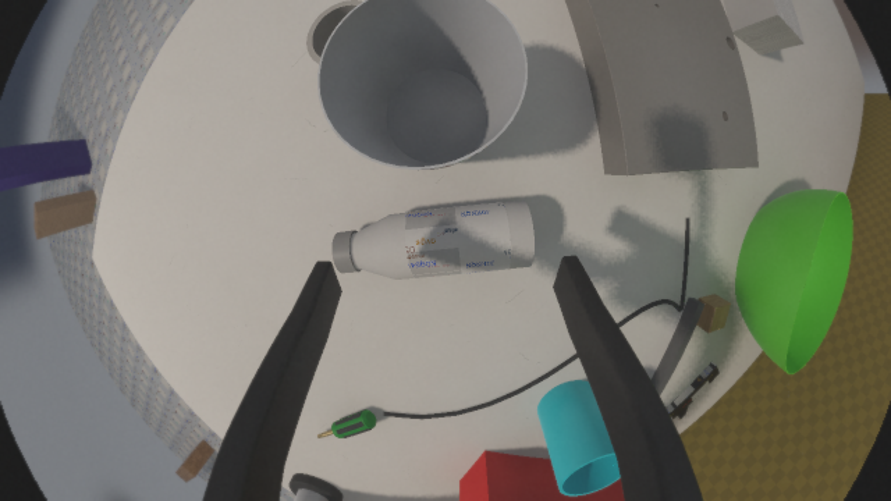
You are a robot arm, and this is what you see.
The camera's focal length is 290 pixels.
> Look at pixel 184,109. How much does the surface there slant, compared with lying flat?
0 degrees
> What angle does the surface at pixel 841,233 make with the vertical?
3 degrees
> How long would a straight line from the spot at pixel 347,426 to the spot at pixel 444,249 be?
8.8 inches
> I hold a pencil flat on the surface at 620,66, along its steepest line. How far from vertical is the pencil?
90 degrees
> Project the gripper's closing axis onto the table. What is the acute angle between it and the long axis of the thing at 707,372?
47 degrees
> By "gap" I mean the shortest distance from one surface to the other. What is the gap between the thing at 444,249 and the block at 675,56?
3.0 inches
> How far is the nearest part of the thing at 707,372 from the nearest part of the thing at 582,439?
4.0 inches
